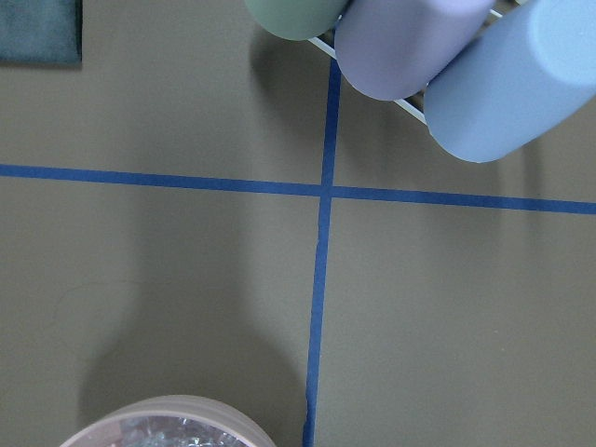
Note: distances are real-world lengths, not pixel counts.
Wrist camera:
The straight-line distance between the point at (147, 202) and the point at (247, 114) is 115 mm.
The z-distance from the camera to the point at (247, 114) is 369 mm.
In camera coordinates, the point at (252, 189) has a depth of 372 mm.
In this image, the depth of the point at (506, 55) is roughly 221 mm.
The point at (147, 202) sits 373 mm from the camera.
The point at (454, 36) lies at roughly 237 mm from the camera.
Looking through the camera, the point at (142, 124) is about 370 mm away.
